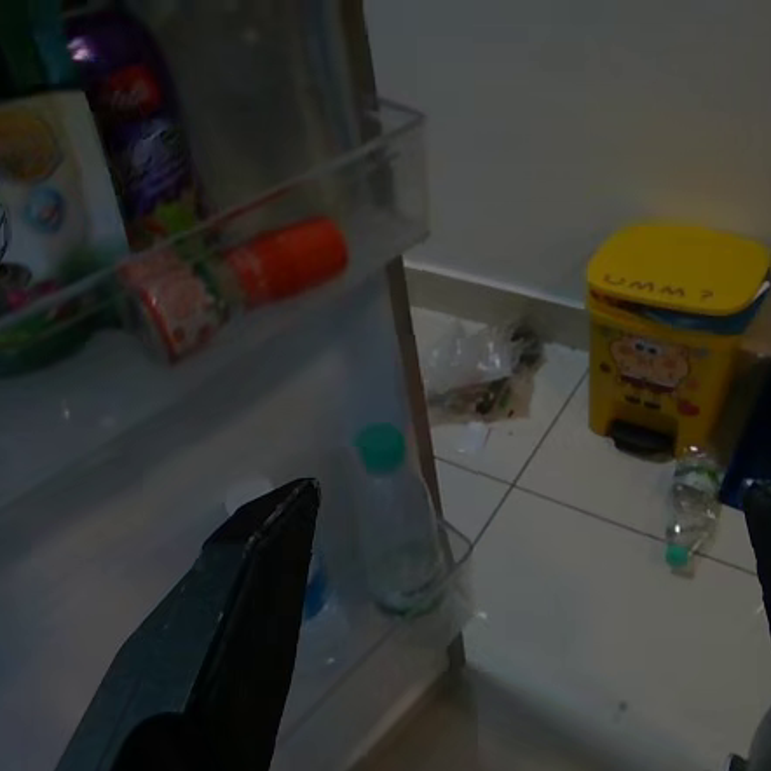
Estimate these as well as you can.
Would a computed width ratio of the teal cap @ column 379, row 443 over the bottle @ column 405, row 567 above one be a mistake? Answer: yes
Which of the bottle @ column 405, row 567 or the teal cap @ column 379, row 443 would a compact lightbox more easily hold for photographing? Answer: the teal cap
